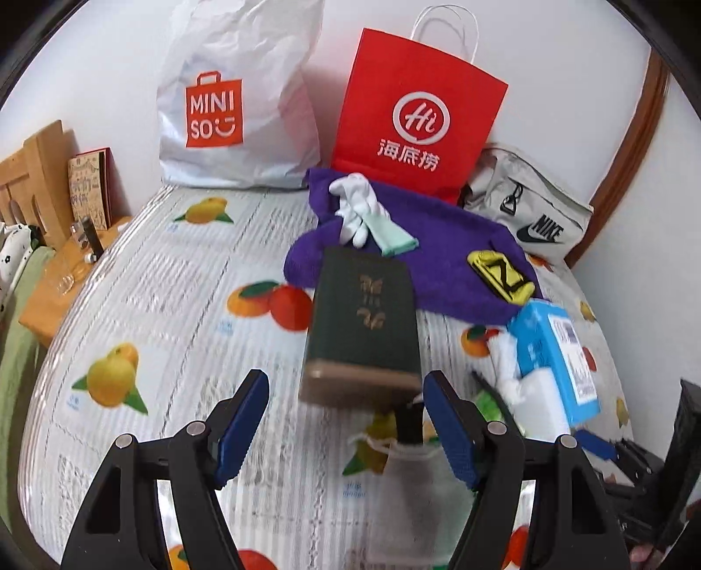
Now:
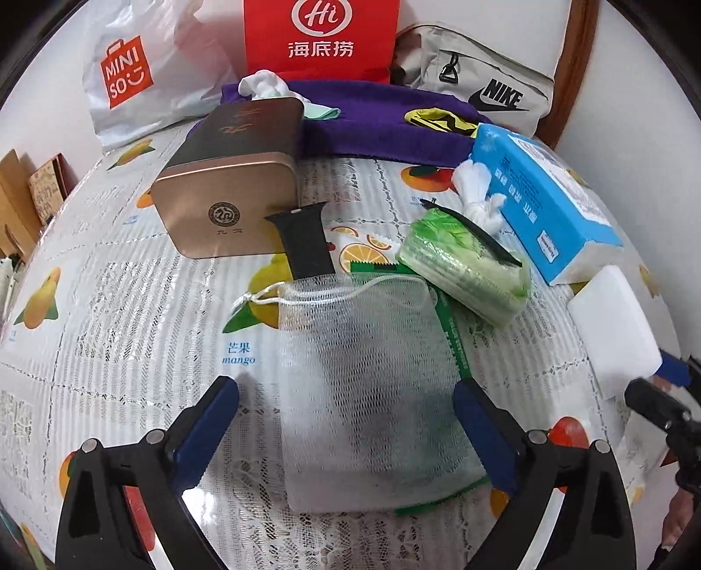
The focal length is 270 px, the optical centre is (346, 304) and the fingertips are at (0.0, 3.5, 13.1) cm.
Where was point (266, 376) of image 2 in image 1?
[372, 508]
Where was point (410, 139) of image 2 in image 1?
[474, 308]
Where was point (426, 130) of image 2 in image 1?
[486, 292]
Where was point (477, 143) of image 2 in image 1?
[521, 314]
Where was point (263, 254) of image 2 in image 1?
[366, 412]
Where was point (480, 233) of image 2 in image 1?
[505, 411]
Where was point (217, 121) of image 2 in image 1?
[342, 285]
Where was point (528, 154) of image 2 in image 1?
[556, 338]
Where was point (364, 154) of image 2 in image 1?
[437, 312]
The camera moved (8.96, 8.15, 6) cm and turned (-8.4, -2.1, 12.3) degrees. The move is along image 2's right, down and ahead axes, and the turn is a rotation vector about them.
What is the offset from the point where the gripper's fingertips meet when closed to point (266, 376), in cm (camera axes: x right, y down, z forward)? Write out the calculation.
Same point in image 1: (372, 508)
Lens distortion: too large to triangulate
Depth ≈ 11.7 cm
Right of the camera ≈ -3.7 cm
Down from the camera ≈ 3.3 cm
Offset = (right, down, depth) - fingertips = (-3.7, 3.3, 11.7) - (0.0, 3.5, 13.1) = (-3.7, -0.2, -1.4) cm
Would closing now pinch that exact spot? maybe
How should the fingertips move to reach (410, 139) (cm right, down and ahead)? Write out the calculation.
Same point in image 1: (474, 308)
Lens distortion: too large to triangulate
Depth ≈ 20.9 cm
Right of the camera ≈ 5.9 cm
Down from the camera ≈ -15.1 cm
Offset = (right, down, depth) - fingertips = (5.9, -15.1, 20.9) - (0.0, 3.5, 13.1) = (5.9, -18.6, 7.8) cm
Would closing now pinch that exact spot? no
